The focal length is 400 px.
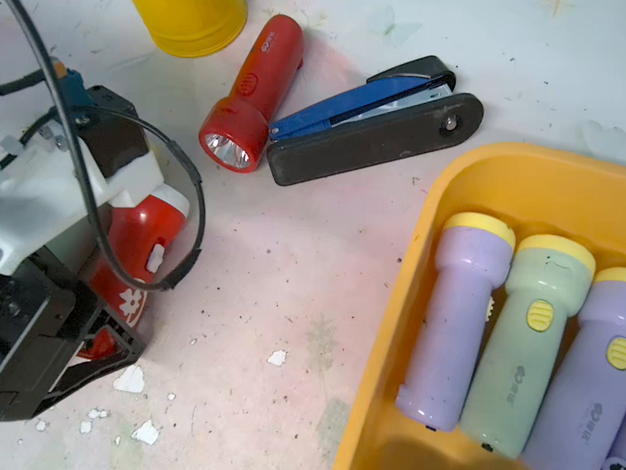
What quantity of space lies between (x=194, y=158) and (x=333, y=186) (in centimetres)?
11.8

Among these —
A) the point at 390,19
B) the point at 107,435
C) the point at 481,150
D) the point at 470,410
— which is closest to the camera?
the point at 470,410

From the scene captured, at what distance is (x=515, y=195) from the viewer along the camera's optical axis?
251mm

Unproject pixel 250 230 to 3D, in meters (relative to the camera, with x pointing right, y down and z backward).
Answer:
(-0.047, -0.001, -0.315)

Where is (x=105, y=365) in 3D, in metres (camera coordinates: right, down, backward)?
(-0.120, 0.072, -0.234)

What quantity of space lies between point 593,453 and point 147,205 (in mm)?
296

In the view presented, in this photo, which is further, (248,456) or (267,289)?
(267,289)

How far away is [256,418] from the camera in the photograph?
256 millimetres

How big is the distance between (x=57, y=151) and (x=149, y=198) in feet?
0.30

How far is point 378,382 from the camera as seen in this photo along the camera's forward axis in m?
0.19

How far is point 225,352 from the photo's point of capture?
0.28 m

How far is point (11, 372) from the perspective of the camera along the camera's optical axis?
0.17 meters

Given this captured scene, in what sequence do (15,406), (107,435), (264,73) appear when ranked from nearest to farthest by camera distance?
(15,406) < (107,435) < (264,73)

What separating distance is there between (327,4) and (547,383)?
0.36m

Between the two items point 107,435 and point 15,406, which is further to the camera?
point 107,435

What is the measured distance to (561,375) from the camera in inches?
8.44

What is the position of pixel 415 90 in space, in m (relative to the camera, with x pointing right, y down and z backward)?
(0.081, -0.102, -0.318)

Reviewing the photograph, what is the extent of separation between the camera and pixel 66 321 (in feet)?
0.63

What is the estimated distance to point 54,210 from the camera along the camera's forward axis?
17.9cm

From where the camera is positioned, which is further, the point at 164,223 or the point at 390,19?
the point at 390,19

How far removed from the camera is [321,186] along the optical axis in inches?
12.84

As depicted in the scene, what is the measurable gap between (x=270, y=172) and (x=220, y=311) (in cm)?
11.4

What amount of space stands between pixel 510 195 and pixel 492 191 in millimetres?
12
